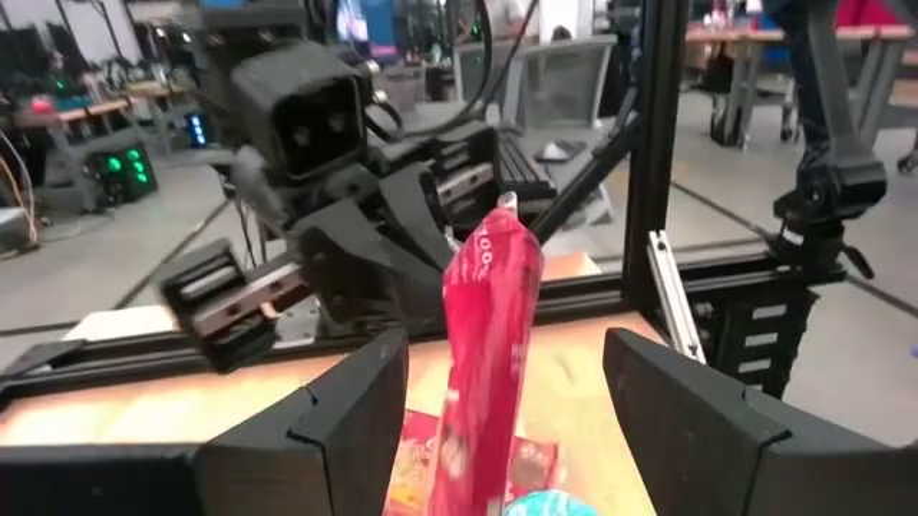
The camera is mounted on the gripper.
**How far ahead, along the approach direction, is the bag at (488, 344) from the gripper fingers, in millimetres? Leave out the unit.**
23

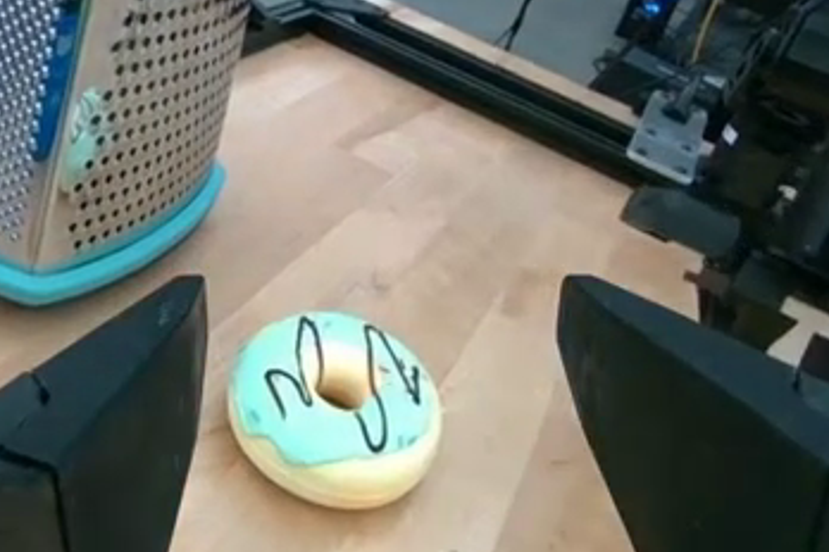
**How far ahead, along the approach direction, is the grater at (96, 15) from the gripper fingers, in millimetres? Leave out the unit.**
160

